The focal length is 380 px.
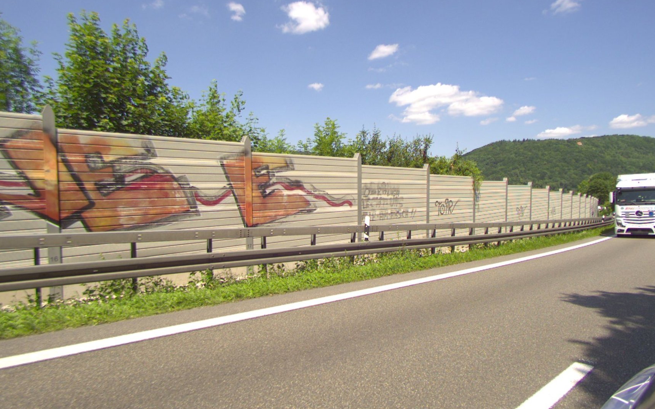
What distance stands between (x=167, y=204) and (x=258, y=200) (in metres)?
2.26

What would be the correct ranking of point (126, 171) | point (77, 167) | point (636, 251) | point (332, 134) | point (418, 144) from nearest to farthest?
1. point (77, 167)
2. point (126, 171)
3. point (332, 134)
4. point (636, 251)
5. point (418, 144)

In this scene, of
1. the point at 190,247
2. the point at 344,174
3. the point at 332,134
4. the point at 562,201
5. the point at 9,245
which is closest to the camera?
the point at 9,245

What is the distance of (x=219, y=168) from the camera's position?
28.9 feet

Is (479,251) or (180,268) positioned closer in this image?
(180,268)

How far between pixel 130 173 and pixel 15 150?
1827 mm

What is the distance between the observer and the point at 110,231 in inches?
288

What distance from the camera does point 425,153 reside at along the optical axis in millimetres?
18035

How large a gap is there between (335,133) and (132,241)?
1039 cm

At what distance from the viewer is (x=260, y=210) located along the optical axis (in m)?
9.58

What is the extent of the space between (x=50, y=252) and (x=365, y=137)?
40.0 ft

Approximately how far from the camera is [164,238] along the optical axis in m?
6.57

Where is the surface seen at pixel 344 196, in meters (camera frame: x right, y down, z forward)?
(0.52, -0.24, 11.59)

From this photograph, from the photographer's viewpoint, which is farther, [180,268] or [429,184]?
[429,184]

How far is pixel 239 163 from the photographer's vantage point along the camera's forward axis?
916 cm

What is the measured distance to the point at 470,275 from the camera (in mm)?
9263

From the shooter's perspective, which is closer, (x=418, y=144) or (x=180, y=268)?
(x=180, y=268)

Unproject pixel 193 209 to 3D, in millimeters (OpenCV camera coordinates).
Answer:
(-2986, 102, 8411)

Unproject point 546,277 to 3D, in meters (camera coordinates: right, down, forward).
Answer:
(5.09, 1.63, 8.95)

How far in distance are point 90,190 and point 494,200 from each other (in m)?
17.6

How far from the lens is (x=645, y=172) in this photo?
25.7 m

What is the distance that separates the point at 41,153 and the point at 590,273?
12.0 metres

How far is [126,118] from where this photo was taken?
34.1ft
